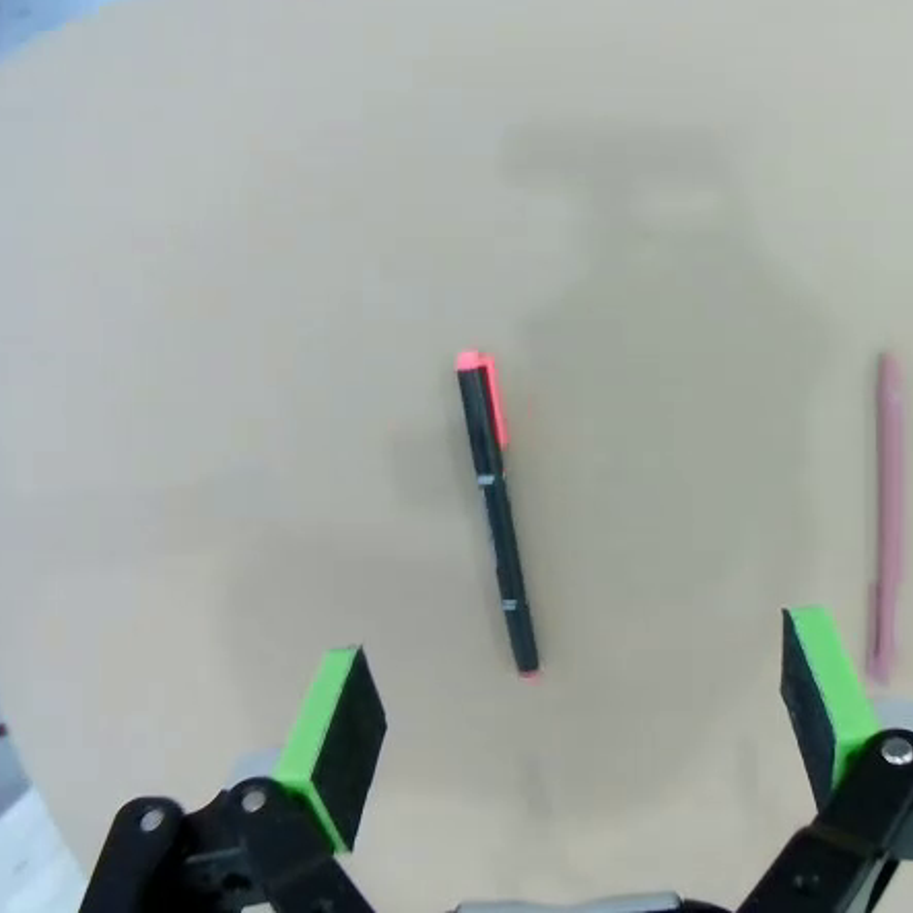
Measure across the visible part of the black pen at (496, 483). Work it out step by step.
True size ~ 13.5 cm
Endpoints: (472, 352), (532, 678)
Apparent size = sqrt((532 - 472)**2 + (678 - 352)**2) = 331 px
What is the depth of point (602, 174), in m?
0.271
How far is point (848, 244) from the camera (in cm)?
26.9
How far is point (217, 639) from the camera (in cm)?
31.9
